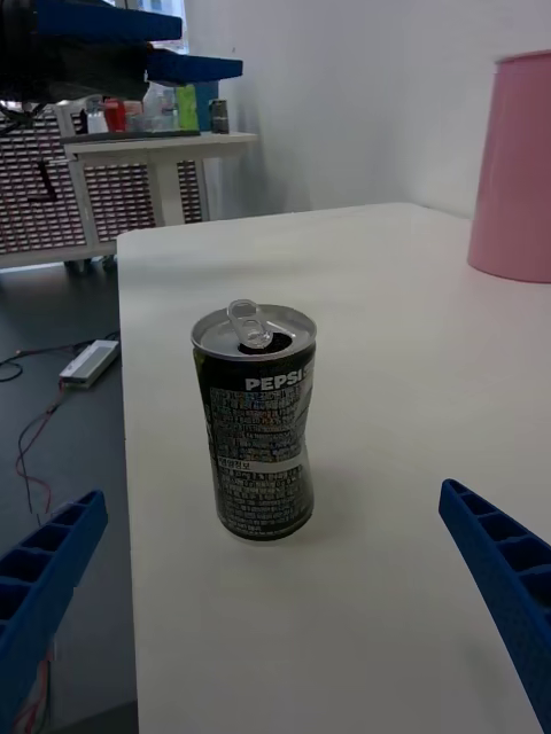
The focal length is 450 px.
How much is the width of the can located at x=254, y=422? Approx. 4.2cm
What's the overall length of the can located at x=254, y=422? Approx. 11.2cm
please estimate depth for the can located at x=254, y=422 Approx. 18.0cm
